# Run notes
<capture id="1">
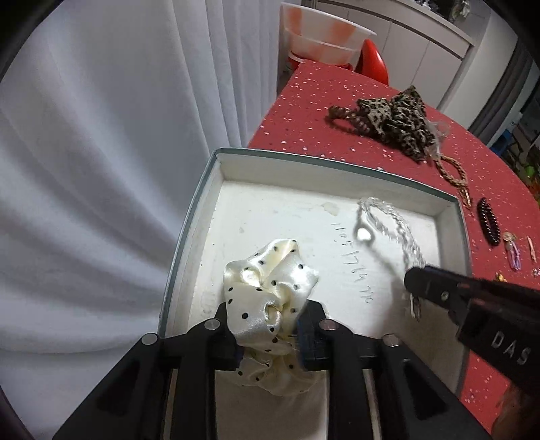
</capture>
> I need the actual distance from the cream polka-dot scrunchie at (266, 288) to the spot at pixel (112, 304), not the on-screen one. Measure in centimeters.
42.4 centimeters
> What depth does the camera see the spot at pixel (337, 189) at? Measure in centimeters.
I'd say 15.3 centimeters.
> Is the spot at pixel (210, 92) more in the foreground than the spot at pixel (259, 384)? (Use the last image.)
no
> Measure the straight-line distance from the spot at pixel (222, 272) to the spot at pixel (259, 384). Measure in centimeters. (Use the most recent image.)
About 7.7 centimeters, straight-line.
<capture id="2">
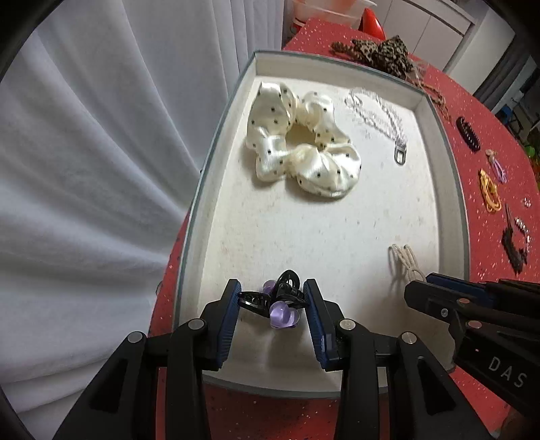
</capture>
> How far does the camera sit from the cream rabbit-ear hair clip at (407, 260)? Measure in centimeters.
Depth: 14.1 centimeters.
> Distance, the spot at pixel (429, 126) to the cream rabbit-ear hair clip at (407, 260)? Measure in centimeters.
About 15.7 centimeters apart.
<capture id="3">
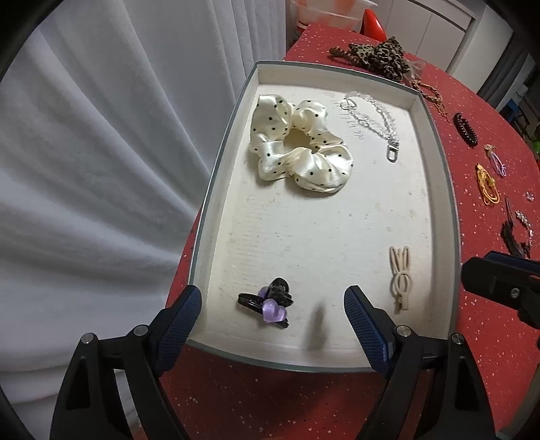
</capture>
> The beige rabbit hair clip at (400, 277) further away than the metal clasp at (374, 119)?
no
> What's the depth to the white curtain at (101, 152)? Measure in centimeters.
21.5 centimeters or so.
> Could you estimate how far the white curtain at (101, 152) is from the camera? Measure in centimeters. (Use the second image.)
Somewhere near 21.0 centimeters.
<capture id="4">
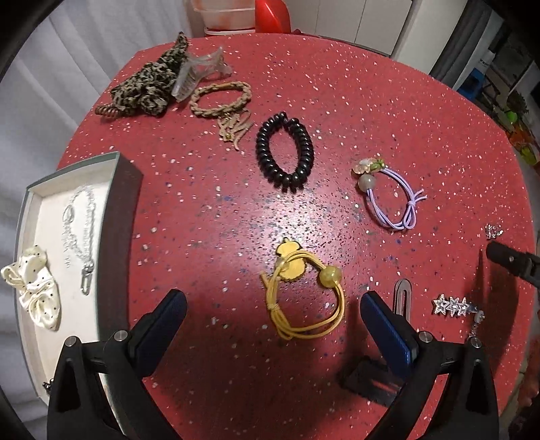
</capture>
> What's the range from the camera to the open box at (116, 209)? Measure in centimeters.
Roughly 11.4 centimeters from the viewpoint.
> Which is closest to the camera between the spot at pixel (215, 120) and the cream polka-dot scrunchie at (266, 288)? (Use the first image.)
The cream polka-dot scrunchie at (266, 288) is nearer the lens.
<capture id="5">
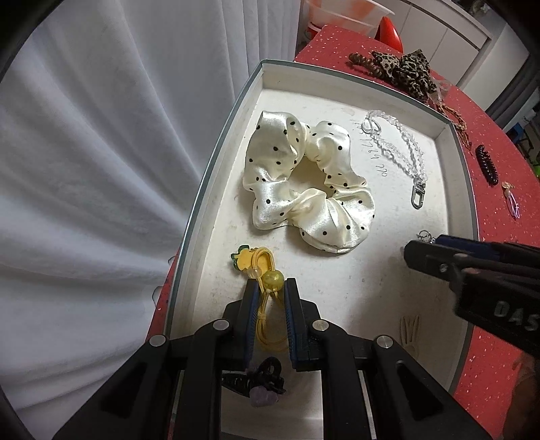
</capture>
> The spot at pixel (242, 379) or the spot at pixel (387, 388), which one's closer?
The spot at pixel (387, 388), it seems.
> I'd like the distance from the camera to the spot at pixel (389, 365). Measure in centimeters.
It's 5.0 centimeters away.
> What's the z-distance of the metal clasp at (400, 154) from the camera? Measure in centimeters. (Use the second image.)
Roughly 16.6 centimeters from the viewpoint.
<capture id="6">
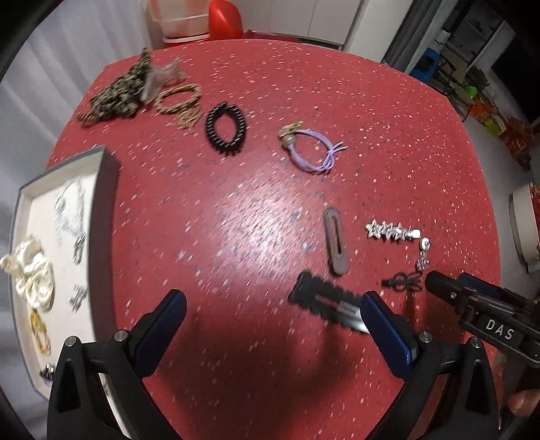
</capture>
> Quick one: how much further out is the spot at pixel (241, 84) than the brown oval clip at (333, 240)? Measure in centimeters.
Just about 4.0 centimeters.
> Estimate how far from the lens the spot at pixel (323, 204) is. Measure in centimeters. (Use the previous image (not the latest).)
About 11.7 centimeters.
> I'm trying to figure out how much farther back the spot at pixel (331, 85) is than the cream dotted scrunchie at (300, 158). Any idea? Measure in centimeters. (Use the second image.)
5.3 centimeters farther.
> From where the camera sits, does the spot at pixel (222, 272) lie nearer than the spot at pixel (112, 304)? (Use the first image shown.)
yes
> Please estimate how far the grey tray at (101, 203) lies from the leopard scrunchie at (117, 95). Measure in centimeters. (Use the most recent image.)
Around 15.0 centimeters, point to point.
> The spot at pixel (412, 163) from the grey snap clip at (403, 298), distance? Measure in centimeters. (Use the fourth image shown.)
Somewhere around 11.5 centimeters.
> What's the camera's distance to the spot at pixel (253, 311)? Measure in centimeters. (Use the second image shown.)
Roughly 11.0 centimeters from the viewpoint.
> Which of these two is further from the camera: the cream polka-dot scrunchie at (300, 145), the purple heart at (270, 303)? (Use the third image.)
The farther one is the cream polka-dot scrunchie.
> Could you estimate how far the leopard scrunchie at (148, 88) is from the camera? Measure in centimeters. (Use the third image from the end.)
It's 13.7 centimeters away.
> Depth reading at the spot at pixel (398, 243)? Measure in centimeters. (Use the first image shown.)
The depth is 14.5 centimeters.
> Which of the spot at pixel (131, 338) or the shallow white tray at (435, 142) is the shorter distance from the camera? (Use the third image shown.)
the spot at pixel (131, 338)
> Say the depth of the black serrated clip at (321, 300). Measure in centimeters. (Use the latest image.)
I'd estimate 15.2 centimeters.
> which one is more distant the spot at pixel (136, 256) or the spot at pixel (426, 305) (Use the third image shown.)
The spot at pixel (136, 256) is deeper.
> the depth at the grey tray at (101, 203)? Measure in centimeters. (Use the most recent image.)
13.6 centimeters.
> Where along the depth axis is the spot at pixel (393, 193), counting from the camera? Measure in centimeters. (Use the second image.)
Roughly 15.6 centimeters from the viewpoint.
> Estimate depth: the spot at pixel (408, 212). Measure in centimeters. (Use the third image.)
Estimated at 16.5 centimeters.
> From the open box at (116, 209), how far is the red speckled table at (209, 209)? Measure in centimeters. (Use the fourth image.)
Estimated: 6.9 centimeters.
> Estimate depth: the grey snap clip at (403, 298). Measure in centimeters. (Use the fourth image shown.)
12.1 centimeters, roughly.
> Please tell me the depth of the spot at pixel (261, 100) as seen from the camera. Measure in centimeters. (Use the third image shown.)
About 13.1 centimeters.
